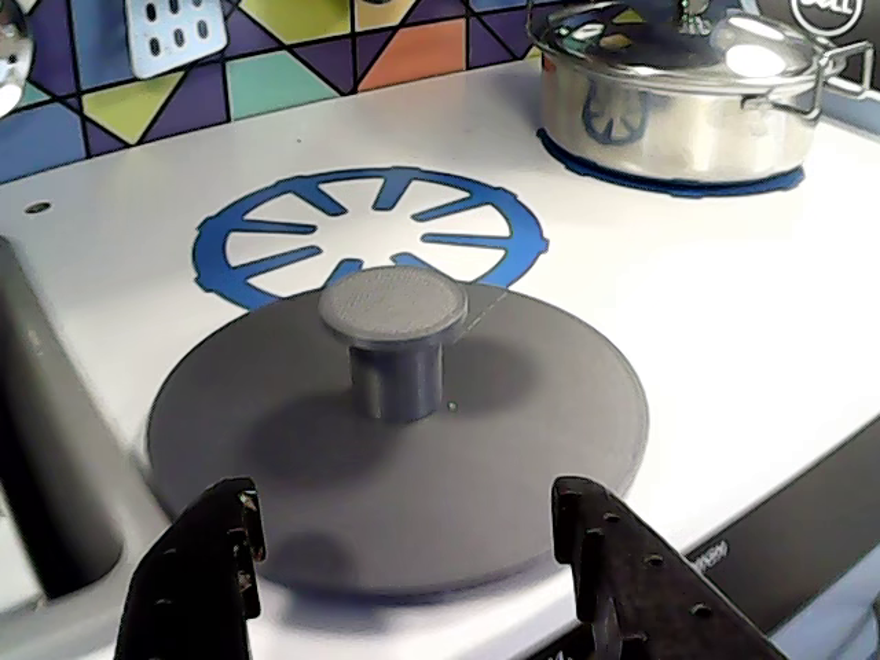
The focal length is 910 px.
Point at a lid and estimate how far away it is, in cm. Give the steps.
Position in the image: (682, 47)
Opposite edges: (533, 36), (823, 52)
Apparent span = √((823 − 533)² + (52 − 36)²) = 290 px
Physical span ≈ 9.2 cm
Distance from the camera = focal length × physical span ÷ apparent span = 910 × 9.2 ÷ 290 = 28.9 cm
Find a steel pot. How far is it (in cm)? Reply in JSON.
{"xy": [697, 96], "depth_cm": 25.3}
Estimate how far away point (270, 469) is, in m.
0.152
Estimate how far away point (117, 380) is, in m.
0.182
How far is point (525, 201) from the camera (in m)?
0.264
